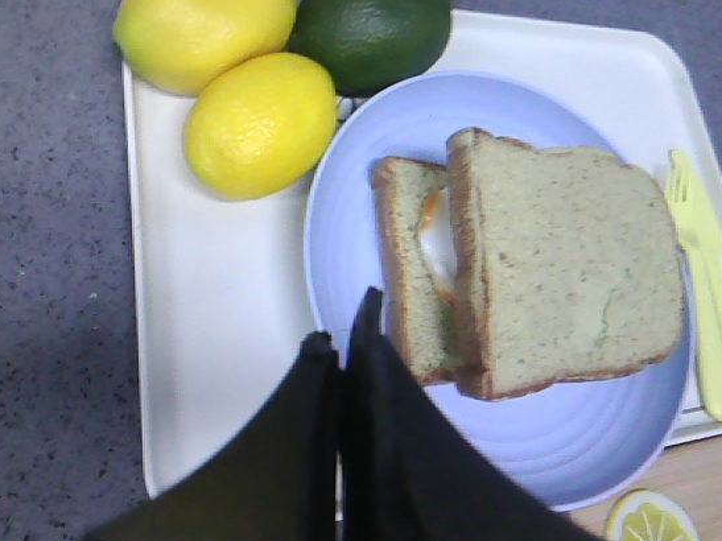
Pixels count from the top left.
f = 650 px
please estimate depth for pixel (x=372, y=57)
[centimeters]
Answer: 30.7cm.
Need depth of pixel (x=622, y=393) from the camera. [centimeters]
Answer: 34.7cm.
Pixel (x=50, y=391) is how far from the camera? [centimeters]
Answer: 26.4cm.
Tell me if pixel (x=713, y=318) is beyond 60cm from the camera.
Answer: No.
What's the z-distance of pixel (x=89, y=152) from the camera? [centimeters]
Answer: 29.4cm.
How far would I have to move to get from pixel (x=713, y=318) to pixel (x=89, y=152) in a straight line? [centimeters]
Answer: 36.4cm.
